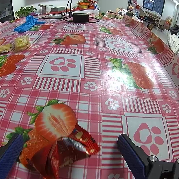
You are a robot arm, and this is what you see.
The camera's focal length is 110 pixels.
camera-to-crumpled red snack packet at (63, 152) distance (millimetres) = 73
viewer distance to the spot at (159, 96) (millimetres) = 166
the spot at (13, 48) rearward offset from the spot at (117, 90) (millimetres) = 66
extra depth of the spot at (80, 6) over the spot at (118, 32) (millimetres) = 2170
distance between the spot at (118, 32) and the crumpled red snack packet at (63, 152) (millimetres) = 404
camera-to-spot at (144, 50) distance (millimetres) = 270
